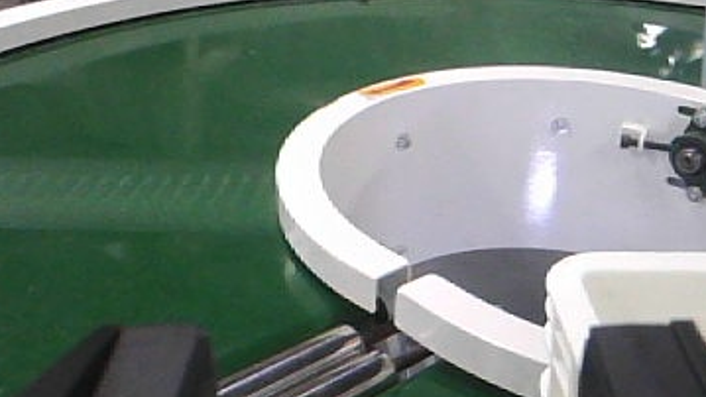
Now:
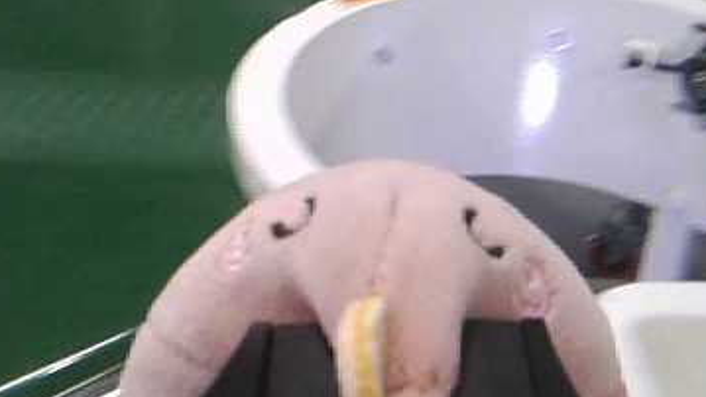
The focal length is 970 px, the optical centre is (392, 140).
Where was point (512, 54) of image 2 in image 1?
[518, 138]
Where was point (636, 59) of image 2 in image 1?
[628, 140]
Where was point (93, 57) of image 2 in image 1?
[150, 147]
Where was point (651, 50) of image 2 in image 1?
[641, 130]
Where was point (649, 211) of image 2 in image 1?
hidden
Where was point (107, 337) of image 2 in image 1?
hidden
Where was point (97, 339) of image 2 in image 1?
hidden
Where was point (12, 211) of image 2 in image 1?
[92, 271]
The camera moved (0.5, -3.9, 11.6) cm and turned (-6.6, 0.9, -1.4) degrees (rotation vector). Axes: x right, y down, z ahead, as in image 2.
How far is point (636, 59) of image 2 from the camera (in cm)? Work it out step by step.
In image 1: (628, 140)
Lens distortion: small
With the camera's turn undone = (628, 140) rotated by (6.6, -0.9, 1.4) degrees = (615, 34)
Disparity in y = 34 - 59 = -25 px
Pixels from centre = 34 - 140 = -106 px
Depth = (focal length * move down - pixels from centre * move ahead) / disparity = (970 * (-3.9) - (-106) * 11.6) / (-25) = (-3783 - (-1229.6)) / (-25) = -2553.4 / (-25) = 102.1 cm
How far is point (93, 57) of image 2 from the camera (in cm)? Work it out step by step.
In image 1: (150, 147)
Lens distortion: small
With the camera's turn undone = (150, 147) rotated by (6.6, -0.9, 1.4) degrees = (133, 28)
Disparity in x = 133 - 93 = 40 px
Pixels from centre = 133 - 392 = -259 px
Depth = (focal length * move right - pixels from centre * move ahead) / disparity = (970 * 0.5 - (-259) * 11.6) / 40 = (485 - (-3004.4)) / 40 = 3489.4 / 40 = 87.2 cm
